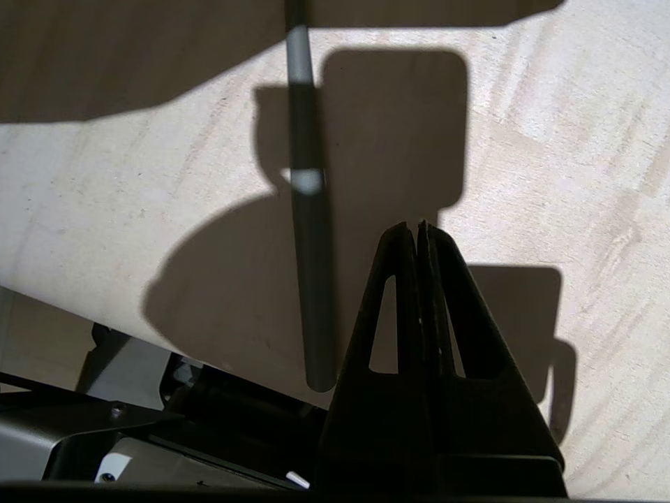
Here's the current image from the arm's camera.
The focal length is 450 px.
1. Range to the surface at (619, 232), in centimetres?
That's 13.9 centimetres.
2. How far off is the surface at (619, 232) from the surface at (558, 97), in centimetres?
They're about 4.9 centimetres apart.
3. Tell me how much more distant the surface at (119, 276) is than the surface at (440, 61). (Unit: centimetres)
About 2.7 centimetres further away.
